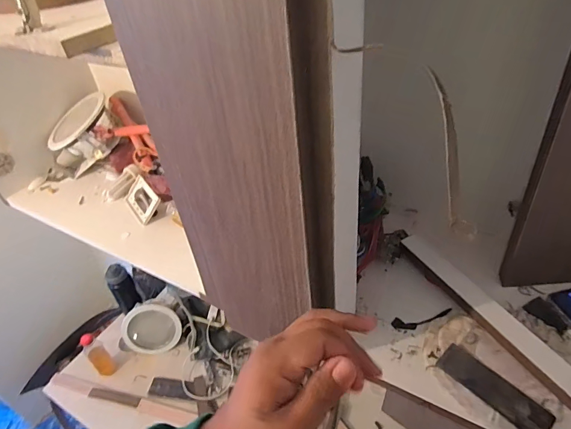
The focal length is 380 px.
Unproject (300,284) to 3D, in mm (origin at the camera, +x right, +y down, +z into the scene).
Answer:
(18, 81, 436)

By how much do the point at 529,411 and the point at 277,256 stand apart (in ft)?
1.167

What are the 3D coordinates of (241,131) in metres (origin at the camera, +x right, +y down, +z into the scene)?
(-0.040, -0.074, 0.340)

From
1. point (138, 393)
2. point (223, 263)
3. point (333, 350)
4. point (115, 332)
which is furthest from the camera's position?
point (115, 332)

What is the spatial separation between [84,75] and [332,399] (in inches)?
40.29

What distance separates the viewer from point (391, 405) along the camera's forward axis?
3.433ft

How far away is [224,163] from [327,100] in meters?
0.128

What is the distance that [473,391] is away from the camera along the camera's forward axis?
0.481 meters

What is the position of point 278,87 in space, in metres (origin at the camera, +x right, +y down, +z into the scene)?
(-0.005, -0.098, 0.292)

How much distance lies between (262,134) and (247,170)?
50 mm

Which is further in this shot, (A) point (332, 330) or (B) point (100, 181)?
(B) point (100, 181)

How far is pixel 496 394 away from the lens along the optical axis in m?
0.474

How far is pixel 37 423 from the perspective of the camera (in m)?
1.995

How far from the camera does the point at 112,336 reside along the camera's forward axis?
51.81 inches

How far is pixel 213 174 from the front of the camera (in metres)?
0.399

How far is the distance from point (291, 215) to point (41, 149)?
2.886ft

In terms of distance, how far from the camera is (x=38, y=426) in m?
1.995

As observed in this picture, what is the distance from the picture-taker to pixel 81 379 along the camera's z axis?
3.936ft

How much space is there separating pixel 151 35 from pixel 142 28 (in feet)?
0.037

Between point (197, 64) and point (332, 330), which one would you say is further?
point (197, 64)

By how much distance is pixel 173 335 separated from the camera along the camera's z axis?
4.141 ft

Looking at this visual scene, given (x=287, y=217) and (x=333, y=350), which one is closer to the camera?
(x=333, y=350)

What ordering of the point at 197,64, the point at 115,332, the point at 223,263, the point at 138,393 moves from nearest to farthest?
1. the point at 197,64
2. the point at 223,263
3. the point at 138,393
4. the point at 115,332
